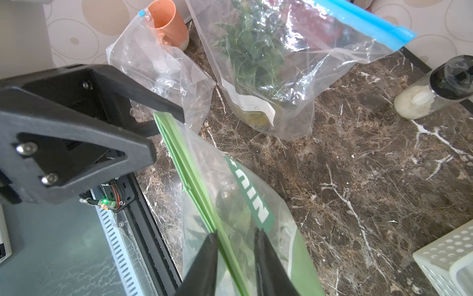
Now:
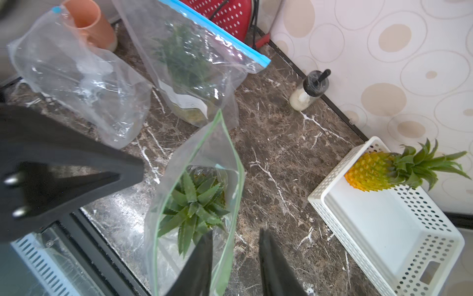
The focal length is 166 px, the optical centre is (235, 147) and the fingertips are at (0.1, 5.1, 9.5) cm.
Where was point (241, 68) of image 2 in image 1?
[342, 55]
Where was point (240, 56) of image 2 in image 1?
[346, 33]
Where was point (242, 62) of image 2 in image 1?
[348, 44]
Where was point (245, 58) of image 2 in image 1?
[357, 36]
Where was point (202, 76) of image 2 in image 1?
[273, 71]
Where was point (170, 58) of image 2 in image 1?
[234, 49]
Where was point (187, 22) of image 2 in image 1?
out of view
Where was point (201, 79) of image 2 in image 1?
[271, 75]
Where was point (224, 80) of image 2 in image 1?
[308, 76]
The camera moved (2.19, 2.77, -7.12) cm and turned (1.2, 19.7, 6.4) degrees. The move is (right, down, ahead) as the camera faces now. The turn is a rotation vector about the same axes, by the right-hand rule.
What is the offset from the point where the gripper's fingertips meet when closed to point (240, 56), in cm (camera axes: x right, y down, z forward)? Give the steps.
Same point in image 1: (346, 33)
Lens distortion: small
Corrected for the turn = (346, 33) rotated by (-1.2, -19.7, -6.4) degrees = (265, 46)
Disparity in x = 265 - 240 = 25 px
Pixels from centre = 265 - 235 = 30 px
Depth = (focal length * move right - pixels from centre * move ahead) / disparity = (166 * 2.19 - 30 * (-7.12)) / 25 = (363.54 - (-213.6)) / 25 = 577.14 / 25 = 23.1 cm
Right of the camera ~ 0.6 cm
Down from the camera ~ -11.8 cm
Offset = (right, down, depth) - fingertips = (0.6, -11.8, 23.1) - (0.1, 5.1, 9.5) = (0.5, -16.9, 13.6) cm
If I closed now, would that point be between the fingertips? no
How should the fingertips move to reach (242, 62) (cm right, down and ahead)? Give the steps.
Same point in image 1: (348, 44)
Lens distortion: small
Corrected for the turn = (348, 44) rotated by (-1.2, -19.7, -6.4) degrees = (268, 55)
Disparity in x = 268 - 242 = 26 px
Pixels from centre = 268 - 235 = 33 px
Depth = (focal length * move right - pixels from centre * move ahead) / disparity = (166 * 2.19 - 33 * (-7.12)) / 26 = (363.54 - (-234.96)) / 26 = 598.5 / 26 = 23.0 cm
Right of the camera ~ 1.0 cm
Down from the camera ~ -10.9 cm
Offset = (right, down, depth) - fingertips = (1.0, -10.9, 23.0) - (0.1, 5.1, 9.5) = (0.9, -16.0, 13.5) cm
If I closed now, would that point be between the fingertips? no
